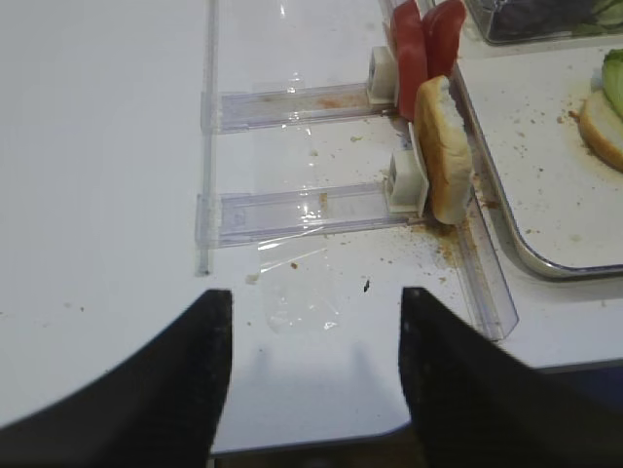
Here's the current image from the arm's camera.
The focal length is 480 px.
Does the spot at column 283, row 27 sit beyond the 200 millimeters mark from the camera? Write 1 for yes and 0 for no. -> 1
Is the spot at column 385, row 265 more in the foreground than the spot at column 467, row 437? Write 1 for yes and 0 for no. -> 0
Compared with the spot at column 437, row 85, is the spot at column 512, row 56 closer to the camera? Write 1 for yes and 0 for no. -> 0
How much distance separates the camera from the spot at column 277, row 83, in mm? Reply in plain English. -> That's 402 millimeters.
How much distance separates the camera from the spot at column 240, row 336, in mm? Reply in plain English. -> Its depth is about 283 millimeters.
